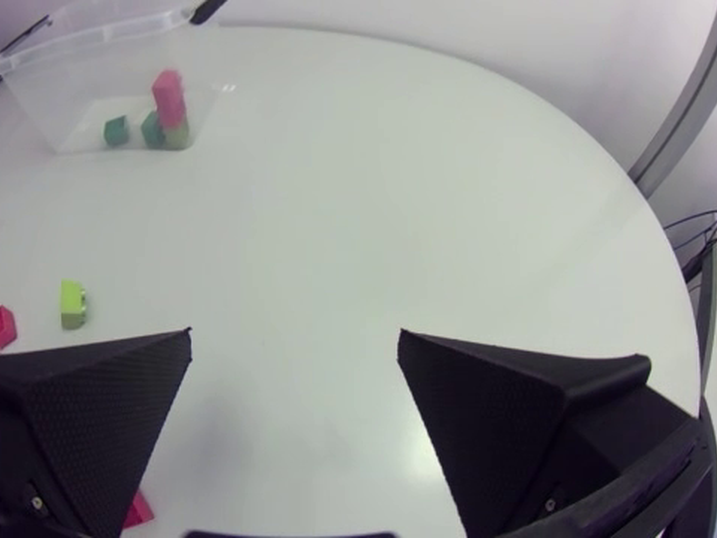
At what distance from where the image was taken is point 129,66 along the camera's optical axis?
0.733ft

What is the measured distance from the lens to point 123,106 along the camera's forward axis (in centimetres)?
26.8

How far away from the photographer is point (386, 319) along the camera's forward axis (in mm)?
283

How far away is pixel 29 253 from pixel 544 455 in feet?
1.444

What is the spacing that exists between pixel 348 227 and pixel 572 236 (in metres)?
0.294

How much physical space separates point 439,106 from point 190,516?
0.563m

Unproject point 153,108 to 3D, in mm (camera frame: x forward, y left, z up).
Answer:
(279, 210, 170)

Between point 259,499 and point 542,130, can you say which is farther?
point 542,130

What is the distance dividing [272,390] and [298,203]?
18.0 centimetres

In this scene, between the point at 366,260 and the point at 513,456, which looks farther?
the point at 366,260

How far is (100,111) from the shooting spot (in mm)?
268

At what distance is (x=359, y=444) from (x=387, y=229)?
0.197 m

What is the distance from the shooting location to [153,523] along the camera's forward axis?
16.5 centimetres

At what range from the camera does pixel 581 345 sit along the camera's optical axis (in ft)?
0.988

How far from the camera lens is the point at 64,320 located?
20.5 cm

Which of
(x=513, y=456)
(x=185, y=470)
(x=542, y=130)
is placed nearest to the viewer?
(x=513, y=456)

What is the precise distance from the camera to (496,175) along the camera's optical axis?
1.317 ft

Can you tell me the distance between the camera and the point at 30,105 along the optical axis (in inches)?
8.90

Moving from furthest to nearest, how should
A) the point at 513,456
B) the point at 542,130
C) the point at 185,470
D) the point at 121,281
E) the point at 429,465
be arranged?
1. the point at 542,130
2. the point at 121,281
3. the point at 429,465
4. the point at 185,470
5. the point at 513,456

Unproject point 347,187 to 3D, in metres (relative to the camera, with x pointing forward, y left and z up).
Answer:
(0.348, 0.011, 0.085)

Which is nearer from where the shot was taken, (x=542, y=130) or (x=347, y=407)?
(x=347, y=407)

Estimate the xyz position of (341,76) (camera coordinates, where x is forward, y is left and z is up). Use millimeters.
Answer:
(462, 17, 292)

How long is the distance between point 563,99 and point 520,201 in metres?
0.478
